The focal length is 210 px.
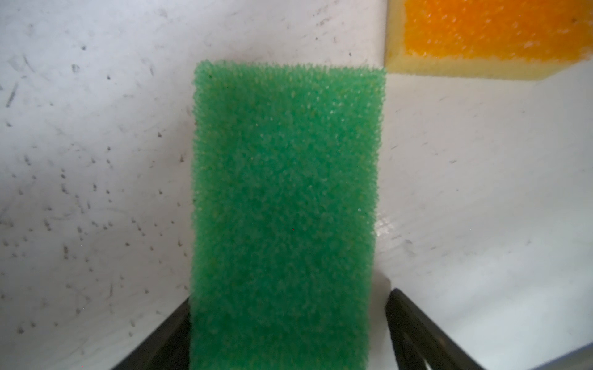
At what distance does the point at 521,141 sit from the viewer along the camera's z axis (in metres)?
0.091

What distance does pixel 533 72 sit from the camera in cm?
8.2

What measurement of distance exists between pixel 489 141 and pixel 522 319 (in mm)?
79

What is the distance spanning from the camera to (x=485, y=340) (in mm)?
97

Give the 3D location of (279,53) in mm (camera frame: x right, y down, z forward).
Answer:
(-7, -52, 91)

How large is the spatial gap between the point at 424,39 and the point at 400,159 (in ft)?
0.139

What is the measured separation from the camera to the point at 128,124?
9.4 centimetres

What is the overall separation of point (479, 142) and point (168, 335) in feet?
0.462

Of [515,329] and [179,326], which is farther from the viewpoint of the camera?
[515,329]

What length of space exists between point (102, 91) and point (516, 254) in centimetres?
19.9

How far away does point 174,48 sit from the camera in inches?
3.61

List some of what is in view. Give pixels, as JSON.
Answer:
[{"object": "nubbly green sponge", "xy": [286, 192]}]

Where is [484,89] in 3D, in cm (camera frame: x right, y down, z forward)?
(8.2, -3.7, 9.0)

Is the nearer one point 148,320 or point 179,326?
point 179,326

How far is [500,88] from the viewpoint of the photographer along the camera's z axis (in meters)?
0.090

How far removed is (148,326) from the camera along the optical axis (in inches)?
3.88

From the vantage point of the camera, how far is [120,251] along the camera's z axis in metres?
0.097
